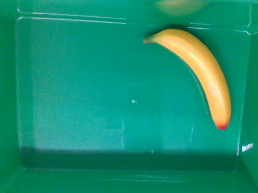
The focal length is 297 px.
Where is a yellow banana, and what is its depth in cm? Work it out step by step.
Location: (201, 71)
Endpoints: (162, 30), (231, 109)
Size in the image = sqrt((231 - 162)^2 + (109 - 30)^2) = 105 px
Actual size ≈ 15.3 cm
Distance from the camera = focal length * actual size / size in the image = 297 * 15.3 / 105 = 43.3 cm
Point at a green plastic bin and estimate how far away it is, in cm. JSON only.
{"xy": [73, 93], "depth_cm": 45.0}
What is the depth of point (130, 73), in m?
0.452
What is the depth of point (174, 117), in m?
0.470
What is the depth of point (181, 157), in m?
0.481
